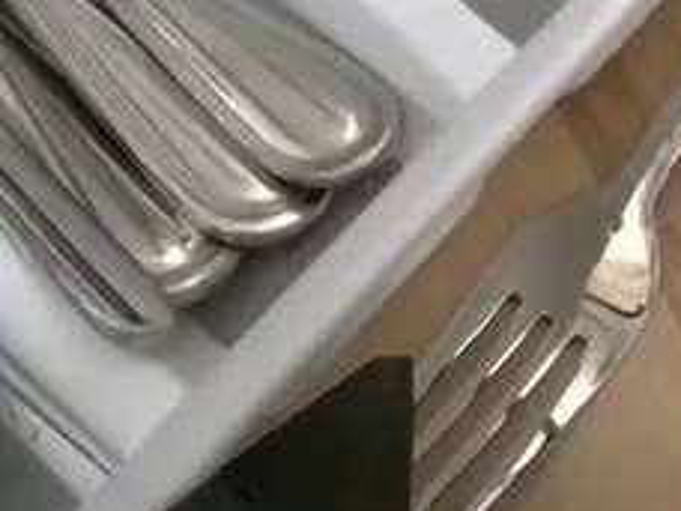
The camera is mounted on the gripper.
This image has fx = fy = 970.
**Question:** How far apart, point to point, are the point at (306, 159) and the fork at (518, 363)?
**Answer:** Around 3.7 cm

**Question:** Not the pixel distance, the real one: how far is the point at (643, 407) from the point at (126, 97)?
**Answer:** Around 7.5 cm

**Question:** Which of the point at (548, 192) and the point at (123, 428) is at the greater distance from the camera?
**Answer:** The point at (548, 192)

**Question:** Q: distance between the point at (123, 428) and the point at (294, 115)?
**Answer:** Around 4.4 cm

